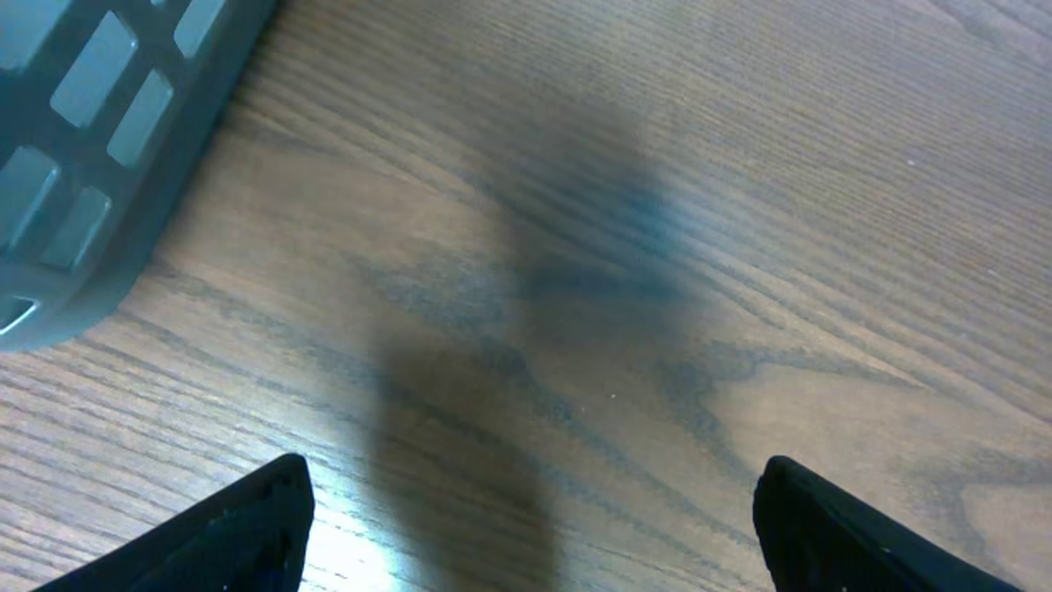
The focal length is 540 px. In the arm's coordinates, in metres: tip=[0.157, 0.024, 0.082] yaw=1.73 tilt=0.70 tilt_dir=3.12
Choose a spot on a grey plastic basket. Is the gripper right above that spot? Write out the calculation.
Grey plastic basket: at (119, 66)
Spot straight below the gripper: (486, 455)
Gap right in the image ≈ -0.098 m
Gap up in the image ≈ 0.096 m
Image right, in the arm's axes = (cos(yaw), sin(yaw)) = (cos(1.73), sin(1.73)) = (-0.159, 0.987)
Image up, in the arm's axes = (-sin(yaw), cos(yaw)) = (-0.987, -0.159)
Move = gap right × image right + gap up × image up = -0.098 × (-0.159, 0.987) + 0.096 × (-0.987, -0.159) = (-0.079, -0.112) m
New position = tip + move = (0.157, 0.024) + (-0.079, -0.112) = (0.078, -0.088) m
Distance to move = √((-0.079)² + (-0.112)²) = 0.137 m
Lined up (within 0.02 m)? 0.137 ≥ 0.02, so no
